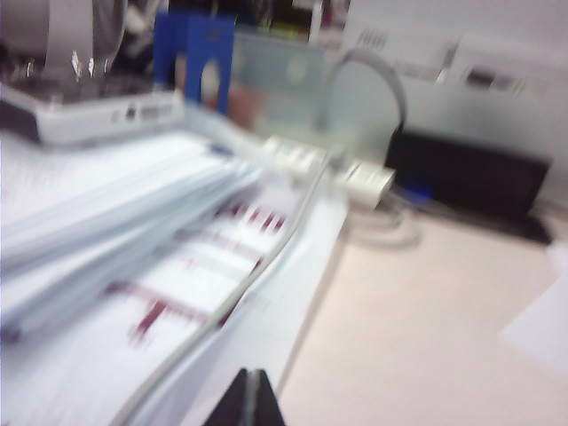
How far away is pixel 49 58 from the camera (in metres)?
0.564

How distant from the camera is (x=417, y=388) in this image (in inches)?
11.96

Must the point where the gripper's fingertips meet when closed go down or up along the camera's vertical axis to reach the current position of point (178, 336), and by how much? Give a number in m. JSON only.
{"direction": "down", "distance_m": 0.047}

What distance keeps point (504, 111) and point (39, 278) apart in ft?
2.040

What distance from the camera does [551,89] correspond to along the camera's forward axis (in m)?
0.698

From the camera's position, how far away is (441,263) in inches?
18.17

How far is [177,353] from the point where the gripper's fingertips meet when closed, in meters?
0.195

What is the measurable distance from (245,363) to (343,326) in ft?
0.338

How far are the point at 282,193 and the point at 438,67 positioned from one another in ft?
1.624

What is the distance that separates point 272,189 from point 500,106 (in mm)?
380

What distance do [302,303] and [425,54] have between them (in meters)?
0.637

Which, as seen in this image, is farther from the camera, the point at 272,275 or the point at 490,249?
the point at 490,249

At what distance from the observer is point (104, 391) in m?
0.242

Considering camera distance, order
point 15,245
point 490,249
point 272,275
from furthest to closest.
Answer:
point 490,249 > point 272,275 > point 15,245

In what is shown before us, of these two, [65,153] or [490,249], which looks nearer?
[65,153]

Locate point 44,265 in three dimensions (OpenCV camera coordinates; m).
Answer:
(-0.167, 0.035, 0.274)

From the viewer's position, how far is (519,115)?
602 millimetres

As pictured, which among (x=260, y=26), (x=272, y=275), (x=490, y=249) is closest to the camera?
(x=272, y=275)

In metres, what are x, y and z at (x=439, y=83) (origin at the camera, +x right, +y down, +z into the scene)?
(0.223, -0.196, 0.610)

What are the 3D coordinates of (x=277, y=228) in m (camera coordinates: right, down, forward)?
(-0.015, 0.015, 0.413)

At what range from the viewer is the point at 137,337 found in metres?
0.276

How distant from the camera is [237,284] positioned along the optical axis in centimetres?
33.3

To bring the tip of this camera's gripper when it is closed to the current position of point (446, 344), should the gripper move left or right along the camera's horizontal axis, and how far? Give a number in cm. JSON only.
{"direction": "right", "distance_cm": 14.3}

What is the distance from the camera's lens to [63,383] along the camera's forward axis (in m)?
0.241

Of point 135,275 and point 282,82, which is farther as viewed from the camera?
point 282,82

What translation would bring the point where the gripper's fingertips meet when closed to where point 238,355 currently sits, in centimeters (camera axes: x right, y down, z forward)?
(-2.8, 6.2, 19.1)

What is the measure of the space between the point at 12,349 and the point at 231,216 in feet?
0.709
